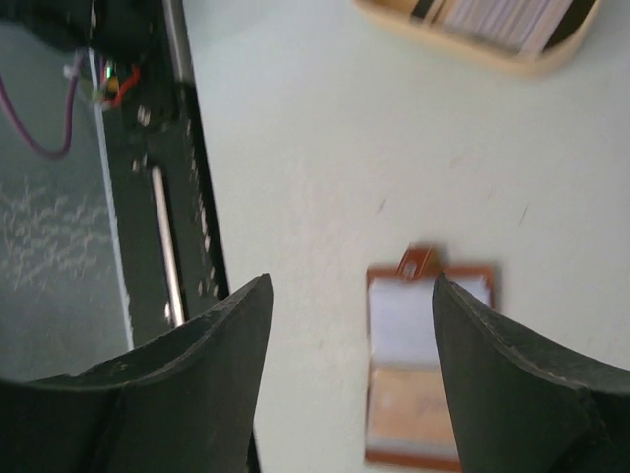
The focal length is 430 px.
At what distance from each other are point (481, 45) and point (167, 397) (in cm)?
29.8

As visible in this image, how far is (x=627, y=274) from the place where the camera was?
27.4cm

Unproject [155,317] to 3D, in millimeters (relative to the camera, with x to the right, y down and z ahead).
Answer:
(-166, 85, 463)

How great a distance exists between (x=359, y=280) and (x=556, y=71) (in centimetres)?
22.4

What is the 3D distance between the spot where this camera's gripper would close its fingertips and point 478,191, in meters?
0.214

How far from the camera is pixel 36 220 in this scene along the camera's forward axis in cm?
55.5

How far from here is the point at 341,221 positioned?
374 mm

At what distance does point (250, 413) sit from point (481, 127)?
0.934ft

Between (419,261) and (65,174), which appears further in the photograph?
(65,174)

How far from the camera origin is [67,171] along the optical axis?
20.98 inches

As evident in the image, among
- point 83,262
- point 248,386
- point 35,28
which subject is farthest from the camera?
point 83,262

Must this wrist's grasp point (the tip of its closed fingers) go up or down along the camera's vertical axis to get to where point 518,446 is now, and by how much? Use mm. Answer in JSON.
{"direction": "down", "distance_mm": 19}

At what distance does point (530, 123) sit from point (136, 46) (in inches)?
15.33

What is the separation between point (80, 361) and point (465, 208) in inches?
18.17

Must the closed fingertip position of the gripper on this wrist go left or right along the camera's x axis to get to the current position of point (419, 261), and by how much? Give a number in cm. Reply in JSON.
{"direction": "right", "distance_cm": 6.7}

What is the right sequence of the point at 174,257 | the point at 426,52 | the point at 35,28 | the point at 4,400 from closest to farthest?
1. the point at 4,400
2. the point at 426,52
3. the point at 35,28
4. the point at 174,257

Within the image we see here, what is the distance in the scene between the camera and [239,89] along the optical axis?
1.405ft

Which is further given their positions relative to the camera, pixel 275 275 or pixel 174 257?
pixel 174 257

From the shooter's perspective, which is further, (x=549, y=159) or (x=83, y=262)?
(x=83, y=262)

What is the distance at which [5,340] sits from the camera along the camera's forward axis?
22.78 inches

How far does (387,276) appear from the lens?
0.347 meters

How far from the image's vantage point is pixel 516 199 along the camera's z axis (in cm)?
30.9

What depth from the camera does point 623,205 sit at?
0.276 m

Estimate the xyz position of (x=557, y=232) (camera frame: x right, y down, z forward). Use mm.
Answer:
(178, -3, 295)

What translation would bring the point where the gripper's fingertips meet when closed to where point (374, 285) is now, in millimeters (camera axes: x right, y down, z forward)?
(37, 24, 202)

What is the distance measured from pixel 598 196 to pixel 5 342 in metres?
0.684

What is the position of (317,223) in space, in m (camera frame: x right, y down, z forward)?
(0.003, -0.012, 0.385)
